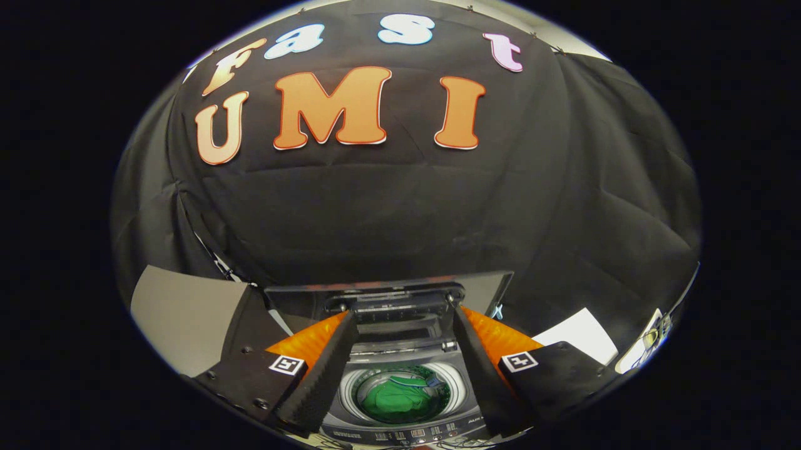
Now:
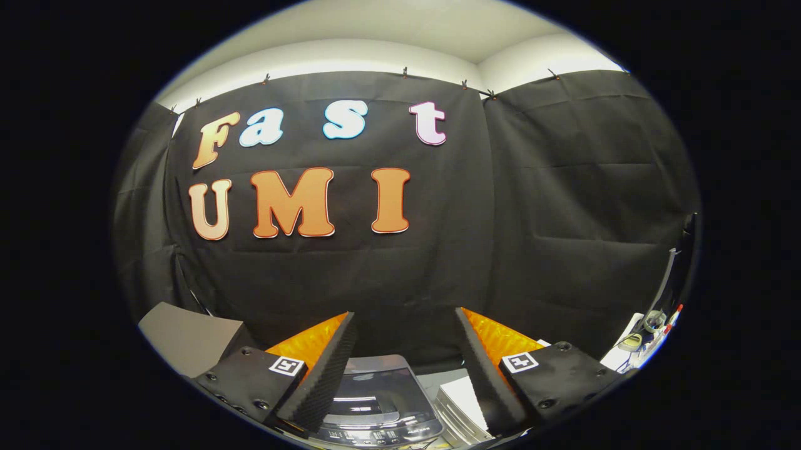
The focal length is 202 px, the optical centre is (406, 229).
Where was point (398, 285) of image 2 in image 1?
[454, 216]
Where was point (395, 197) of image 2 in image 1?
[467, 110]
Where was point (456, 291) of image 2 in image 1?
[511, 231]
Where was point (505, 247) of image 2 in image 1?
[570, 194]
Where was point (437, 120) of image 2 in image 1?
[513, 51]
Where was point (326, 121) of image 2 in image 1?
[382, 28]
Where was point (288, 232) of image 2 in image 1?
[321, 140]
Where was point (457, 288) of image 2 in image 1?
[513, 228]
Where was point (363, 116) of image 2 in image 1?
[429, 29]
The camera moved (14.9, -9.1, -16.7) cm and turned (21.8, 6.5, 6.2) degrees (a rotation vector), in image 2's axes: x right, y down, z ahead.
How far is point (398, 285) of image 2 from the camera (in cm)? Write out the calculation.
In image 1: (454, 216)
Lens distortion: too large to triangulate
Depth ≈ 95.8 cm
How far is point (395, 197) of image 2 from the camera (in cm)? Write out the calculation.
In image 1: (467, 110)
Lens distortion: too large to triangulate
Depth ≈ 90.5 cm
